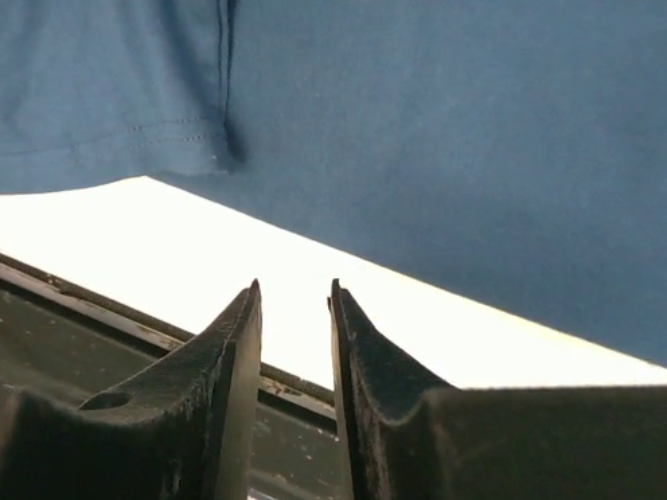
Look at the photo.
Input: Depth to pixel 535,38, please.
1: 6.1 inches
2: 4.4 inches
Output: 1
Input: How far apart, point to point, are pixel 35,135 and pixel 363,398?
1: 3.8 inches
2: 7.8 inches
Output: 2
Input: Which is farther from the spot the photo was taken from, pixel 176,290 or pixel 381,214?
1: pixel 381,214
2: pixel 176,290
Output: 2
